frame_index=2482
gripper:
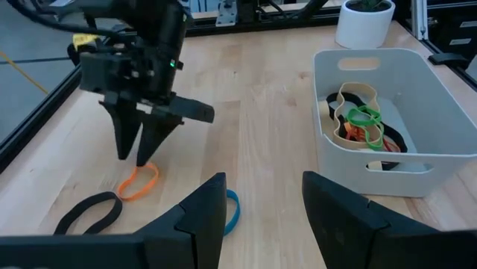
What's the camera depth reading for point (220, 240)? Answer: I'd estimate 0.089 m.
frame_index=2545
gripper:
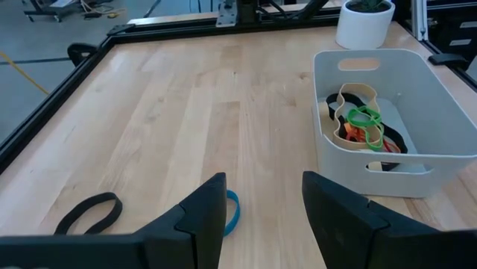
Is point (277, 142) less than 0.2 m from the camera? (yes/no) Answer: No.
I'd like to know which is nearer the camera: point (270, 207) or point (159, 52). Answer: Point (270, 207) sits closer.
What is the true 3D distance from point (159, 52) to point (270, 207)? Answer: 0.467 m or so.
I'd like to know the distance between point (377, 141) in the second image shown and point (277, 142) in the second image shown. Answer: Approximately 0.122 m.
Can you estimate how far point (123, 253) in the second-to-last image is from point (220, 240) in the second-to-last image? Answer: 0.058 m or so.
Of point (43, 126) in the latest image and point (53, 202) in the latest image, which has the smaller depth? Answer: It's point (53, 202) in the latest image.
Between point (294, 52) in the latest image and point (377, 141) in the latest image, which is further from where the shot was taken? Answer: point (294, 52) in the latest image
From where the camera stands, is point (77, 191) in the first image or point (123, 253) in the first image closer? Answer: Pretty sure it's point (123, 253) in the first image.
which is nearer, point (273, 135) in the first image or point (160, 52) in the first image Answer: Point (160, 52) in the first image, I think.
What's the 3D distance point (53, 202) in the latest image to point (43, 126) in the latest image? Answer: I get 0.187 m.
